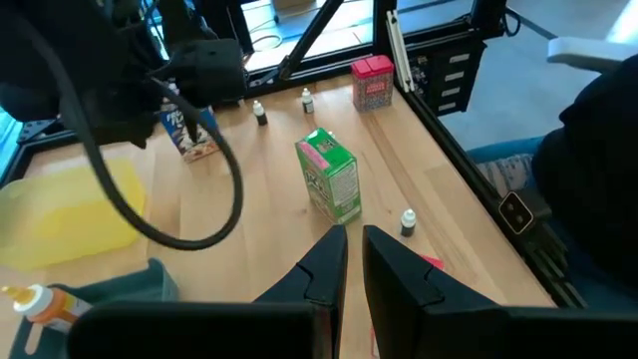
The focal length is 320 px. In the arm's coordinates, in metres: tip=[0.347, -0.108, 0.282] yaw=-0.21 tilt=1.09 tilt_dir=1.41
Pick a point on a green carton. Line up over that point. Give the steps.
Green carton: pixel (329, 163)
Going straight down, the gripper lands: below the image
Error right in the image: about -0.018 m
Error up in the image: about 0.199 m
Image right, in the arm's axes = (cos(yaw), sin(yaw)) = (cos(-0.21), sin(-0.21)) = (0.978, -0.208)
Image up, in the arm's axes = (-sin(yaw), cos(yaw)) = (0.208, 0.978)
Move = error right * image right + error up * image up = -0.018 * (0.978, -0.208) + 0.199 * (0.208, 0.978) = (0.024, 0.198) m
Goal = tip + move = (0.347, -0.108) + (0.024, 0.198) = (0.371, 0.090) m
Length of the move = sqrt(0.024^2 + 0.198^2) = 0.199 m
Lined up to begin with (within 0.02 m)? 0.199 >= 0.02, so no
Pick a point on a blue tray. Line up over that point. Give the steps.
Blue tray: pixel (147, 284)
Going straight down, the gripper lands: below the image
Error right in the image: about -0.260 m
Error up in the image: about 0.117 m
Image right, in the arm's axes = (cos(yaw), sin(yaw)) = (cos(-0.21), sin(-0.21)) = (0.978, -0.208)
Image up, in the arm's axes = (-sin(yaw), cos(yaw)) = (0.208, 0.978)
Move = error right * image right + error up * image up = -0.260 * (0.978, -0.208) + 0.117 * (0.208, 0.978) = (-0.230, 0.169) m
Goal = tip + move = (0.347, -0.108) + (-0.230, 0.169) = (0.117, 0.061) m
Length of the move = sqrt((-0.230)^2 + 0.169^2) = 0.285 m
Lined up to begin with (within 0.02 m)? 0.285 >= 0.02, so no
